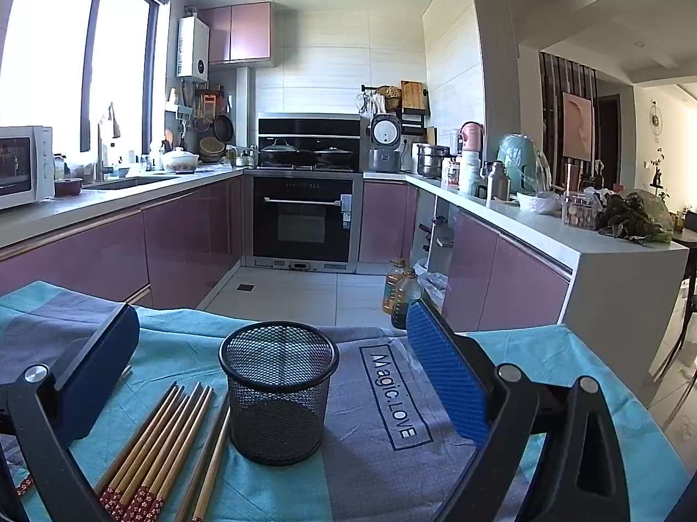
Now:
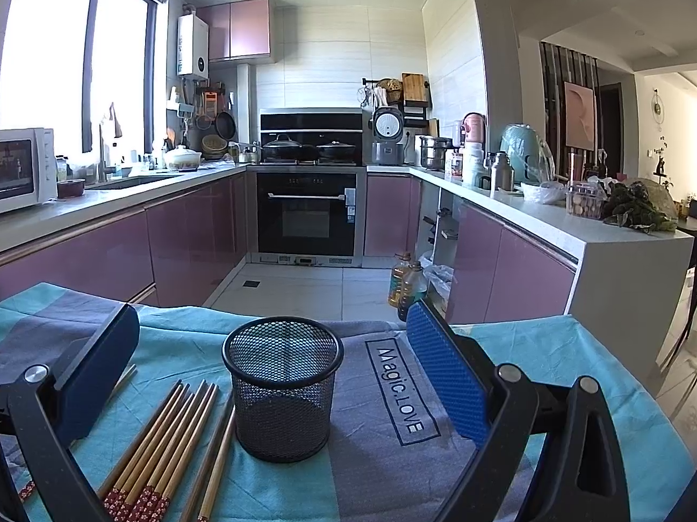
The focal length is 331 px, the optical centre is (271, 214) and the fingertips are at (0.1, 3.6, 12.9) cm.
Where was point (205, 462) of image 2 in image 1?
[199, 463]
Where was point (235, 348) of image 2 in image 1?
[231, 351]
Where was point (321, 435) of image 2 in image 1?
[315, 439]
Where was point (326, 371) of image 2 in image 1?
[321, 375]
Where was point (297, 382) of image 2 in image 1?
[292, 386]
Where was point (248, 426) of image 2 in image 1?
[242, 429]
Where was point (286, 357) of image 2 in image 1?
[281, 361]
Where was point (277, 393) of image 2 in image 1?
[272, 396]
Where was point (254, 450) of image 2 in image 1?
[248, 453]
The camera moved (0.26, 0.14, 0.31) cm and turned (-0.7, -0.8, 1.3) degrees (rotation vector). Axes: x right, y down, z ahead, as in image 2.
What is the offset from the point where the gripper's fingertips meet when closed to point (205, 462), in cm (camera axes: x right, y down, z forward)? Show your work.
Same point in image 1: (199, 463)
Lens distortion: too large to triangulate
Depth by eye ~ 20.2 cm
Right of the camera ~ -5.2 cm
Down from the camera ~ 19.5 cm
From the fingertips = (right, down, depth) - fingertips = (-5.2, 19.5, 20.2) - (0.1, 3.6, 12.9) = (-5.3, 15.9, 7.3) cm
Between the fingers? no
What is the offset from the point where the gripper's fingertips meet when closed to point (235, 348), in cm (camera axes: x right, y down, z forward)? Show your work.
Same point in image 1: (231, 351)
Lens distortion: small
Without the rotation = (231, 351) rotated by (0.7, 0.8, -1.3) degrees = (239, 347)
Parallax in x = 239 - 235 = 4 px, too small to triangulate
Depth by eye ~ 23.6 cm
Right of the camera ~ -2.7 cm
Down from the camera ~ 10.2 cm
From the fingertips = (right, down, depth) - fingertips = (-2.7, 10.2, 23.6) - (0.1, 3.6, 12.9) = (-2.8, 6.6, 10.7) cm
Between the fingers? no
